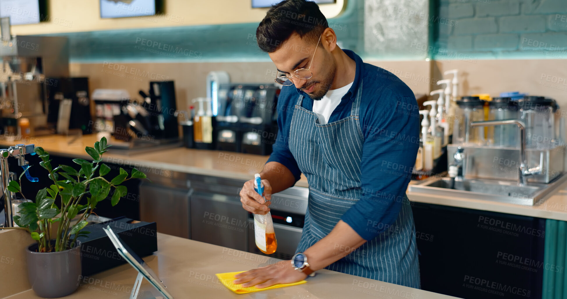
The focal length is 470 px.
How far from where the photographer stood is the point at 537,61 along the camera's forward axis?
2.51m

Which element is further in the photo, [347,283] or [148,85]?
[148,85]

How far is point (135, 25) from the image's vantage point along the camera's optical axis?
12.2ft

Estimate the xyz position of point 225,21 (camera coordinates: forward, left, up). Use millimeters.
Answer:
(3367, 417, 918)

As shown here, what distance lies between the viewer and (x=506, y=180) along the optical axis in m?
2.38

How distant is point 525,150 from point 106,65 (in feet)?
11.3

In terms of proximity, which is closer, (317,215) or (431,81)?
(317,215)

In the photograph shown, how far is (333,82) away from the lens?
154cm

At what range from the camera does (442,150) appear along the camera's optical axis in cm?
260

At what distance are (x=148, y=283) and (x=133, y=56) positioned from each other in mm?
3081

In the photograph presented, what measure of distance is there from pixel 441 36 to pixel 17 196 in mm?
2341

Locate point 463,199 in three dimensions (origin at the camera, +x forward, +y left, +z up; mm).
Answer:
(2049, -784, -217)

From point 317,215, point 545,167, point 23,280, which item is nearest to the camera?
point 23,280

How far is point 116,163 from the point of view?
304 centimetres

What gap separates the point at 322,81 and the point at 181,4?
97.0 inches

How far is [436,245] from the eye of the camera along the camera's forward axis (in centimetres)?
216

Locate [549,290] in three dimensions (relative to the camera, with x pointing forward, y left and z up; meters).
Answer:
(1.94, -1.10, -0.58)

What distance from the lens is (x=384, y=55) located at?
9.19 feet

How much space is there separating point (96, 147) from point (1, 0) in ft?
14.4

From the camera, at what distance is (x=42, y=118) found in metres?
3.97

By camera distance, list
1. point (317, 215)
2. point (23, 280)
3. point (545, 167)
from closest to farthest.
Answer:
point (23, 280), point (317, 215), point (545, 167)

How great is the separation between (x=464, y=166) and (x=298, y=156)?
1191 mm

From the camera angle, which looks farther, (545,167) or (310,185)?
(545,167)
